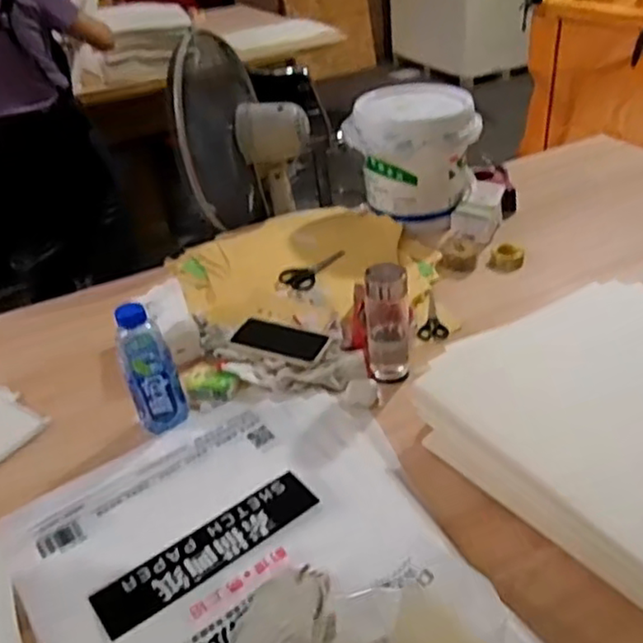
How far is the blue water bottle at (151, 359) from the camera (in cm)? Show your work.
Endpoints: (127, 302), (168, 431)
Physical size ~ 18.8 cm
Size in the image = sqrt((168 - 127)**2 + (431 - 302)**2) = 135 px
Focal length ~ 660 px
Depth = focal length * physical size / size in the image = 660 * 18.8 / 135 = 91.9 cm
